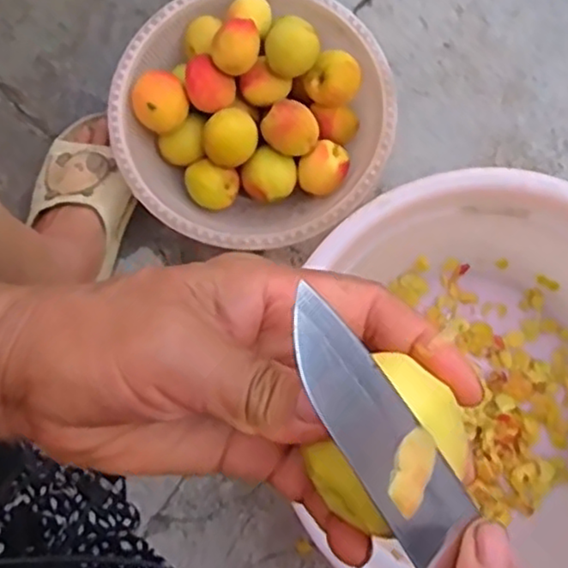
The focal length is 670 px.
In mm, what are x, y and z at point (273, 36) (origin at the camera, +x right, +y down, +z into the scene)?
(-10, -236, 619)

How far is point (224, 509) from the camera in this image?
67.1 cm

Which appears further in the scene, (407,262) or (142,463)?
(407,262)

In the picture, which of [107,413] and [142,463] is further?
[142,463]

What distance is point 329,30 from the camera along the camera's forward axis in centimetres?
73.9

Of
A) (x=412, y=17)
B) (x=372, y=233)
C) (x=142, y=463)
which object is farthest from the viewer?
(x=412, y=17)

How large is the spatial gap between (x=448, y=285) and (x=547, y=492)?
22.4 cm

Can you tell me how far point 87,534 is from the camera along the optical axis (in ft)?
1.923

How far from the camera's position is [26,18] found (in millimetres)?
751

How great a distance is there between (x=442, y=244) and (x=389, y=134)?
0.124 meters

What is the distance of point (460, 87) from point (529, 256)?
207mm

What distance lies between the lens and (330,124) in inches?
25.90

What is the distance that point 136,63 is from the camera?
65.0 cm

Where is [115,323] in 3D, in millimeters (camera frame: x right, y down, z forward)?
(-51, 11, 205)

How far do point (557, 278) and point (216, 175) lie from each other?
357mm

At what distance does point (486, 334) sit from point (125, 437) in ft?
1.720

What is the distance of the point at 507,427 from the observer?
2.175 ft

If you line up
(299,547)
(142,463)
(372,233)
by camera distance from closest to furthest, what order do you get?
(142,463), (372,233), (299,547)

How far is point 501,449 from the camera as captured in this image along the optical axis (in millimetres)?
668

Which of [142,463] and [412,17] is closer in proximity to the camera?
[142,463]

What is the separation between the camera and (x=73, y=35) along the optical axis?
736 mm

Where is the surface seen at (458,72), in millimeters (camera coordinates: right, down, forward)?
(196, -238, 726)

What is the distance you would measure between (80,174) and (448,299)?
395mm
